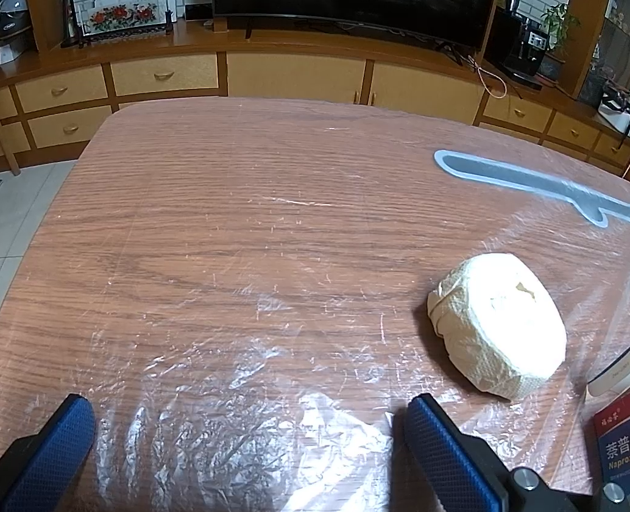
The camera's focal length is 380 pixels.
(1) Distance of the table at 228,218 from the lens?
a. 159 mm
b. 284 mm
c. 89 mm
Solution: a.
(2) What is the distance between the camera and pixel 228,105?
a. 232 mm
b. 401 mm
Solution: a.
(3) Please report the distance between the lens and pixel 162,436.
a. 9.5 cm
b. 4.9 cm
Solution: a.
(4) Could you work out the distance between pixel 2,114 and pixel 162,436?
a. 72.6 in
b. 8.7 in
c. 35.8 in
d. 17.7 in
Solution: a.
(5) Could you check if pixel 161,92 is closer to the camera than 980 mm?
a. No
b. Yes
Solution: a.
